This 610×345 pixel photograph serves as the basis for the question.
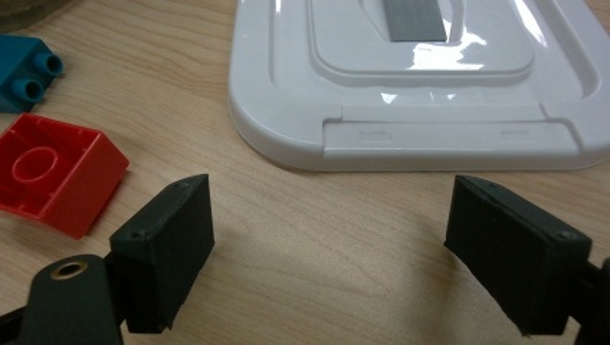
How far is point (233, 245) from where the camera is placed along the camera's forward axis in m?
0.105

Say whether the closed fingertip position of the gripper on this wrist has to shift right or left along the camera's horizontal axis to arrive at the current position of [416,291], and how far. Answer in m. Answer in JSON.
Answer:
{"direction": "right", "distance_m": 0.026}

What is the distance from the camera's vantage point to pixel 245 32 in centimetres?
14.1

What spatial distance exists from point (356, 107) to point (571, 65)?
101 mm

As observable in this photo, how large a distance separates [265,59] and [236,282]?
3.51 inches

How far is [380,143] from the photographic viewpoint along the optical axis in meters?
0.113

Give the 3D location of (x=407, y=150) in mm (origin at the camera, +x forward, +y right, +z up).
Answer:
(112, 37, 8)

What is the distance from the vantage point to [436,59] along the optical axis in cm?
13.4

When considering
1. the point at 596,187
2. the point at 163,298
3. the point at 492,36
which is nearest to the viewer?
the point at 163,298

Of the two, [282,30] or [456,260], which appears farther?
[282,30]

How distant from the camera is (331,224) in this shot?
108 millimetres

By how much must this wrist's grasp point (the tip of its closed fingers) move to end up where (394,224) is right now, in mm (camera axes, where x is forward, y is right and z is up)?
(-5, 22, -12)

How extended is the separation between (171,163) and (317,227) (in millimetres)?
62

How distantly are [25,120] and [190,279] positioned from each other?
8.4 cm

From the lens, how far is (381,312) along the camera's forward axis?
9.4 centimetres

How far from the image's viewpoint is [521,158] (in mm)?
114

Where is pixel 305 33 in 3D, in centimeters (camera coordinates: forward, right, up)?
(14.9, 0.1, 6.6)

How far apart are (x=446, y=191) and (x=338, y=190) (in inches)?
1.55

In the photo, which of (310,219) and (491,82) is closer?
(310,219)

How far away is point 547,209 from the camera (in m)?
0.110

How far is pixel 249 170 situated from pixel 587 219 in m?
0.121

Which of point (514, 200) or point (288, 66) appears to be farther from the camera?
point (288, 66)

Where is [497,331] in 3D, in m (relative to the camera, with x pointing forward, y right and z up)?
(0.091, 0.057, -0.047)

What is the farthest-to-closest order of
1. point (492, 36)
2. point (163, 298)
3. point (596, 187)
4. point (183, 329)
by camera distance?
point (492, 36), point (596, 187), point (183, 329), point (163, 298)

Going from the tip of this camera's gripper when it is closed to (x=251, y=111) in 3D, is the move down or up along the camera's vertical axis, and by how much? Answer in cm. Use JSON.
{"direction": "up", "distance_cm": 2.9}

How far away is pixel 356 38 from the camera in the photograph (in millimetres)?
141

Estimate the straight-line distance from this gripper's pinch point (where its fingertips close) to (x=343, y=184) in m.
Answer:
0.007
